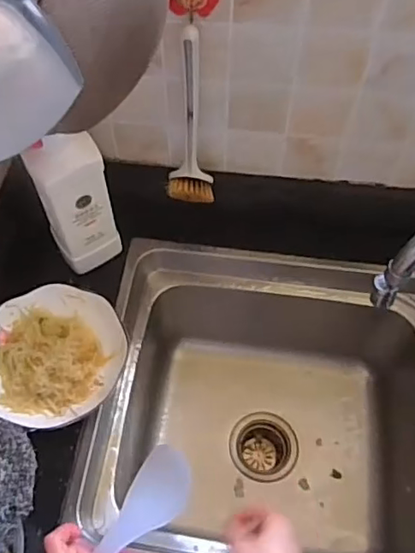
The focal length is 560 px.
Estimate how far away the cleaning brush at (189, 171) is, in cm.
65.9
